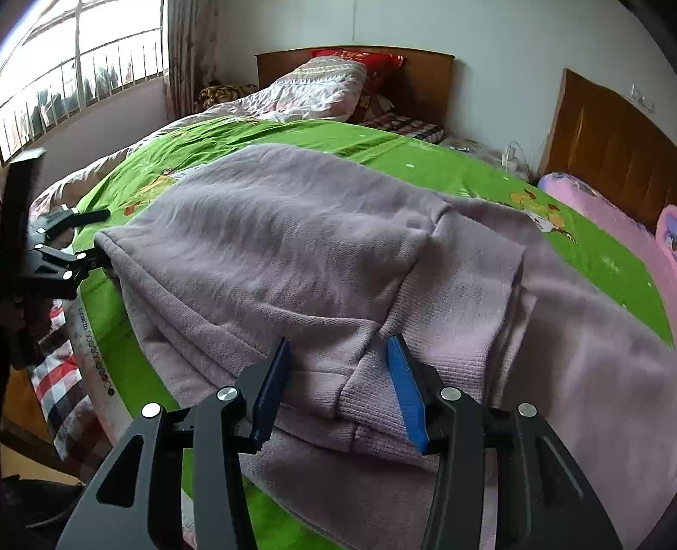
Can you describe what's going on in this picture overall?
A pair of black gripper fingers reaches toward a folded greyish-purple knit garment lying on a bed with a bright green cartoon-print cover. Another black gripper is visible at the left edge, near the garment. Behind them are pillows, wooden headboards, a second bed with pink bedding, and a curtained window with railings outside.

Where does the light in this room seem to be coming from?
Bright daylight comes in through the window at the upper left.

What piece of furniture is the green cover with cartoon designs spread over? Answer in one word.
Bed

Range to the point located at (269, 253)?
I'd estimate 14.5 cm.

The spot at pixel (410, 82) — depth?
It's roughly 122.6 cm from the lens.

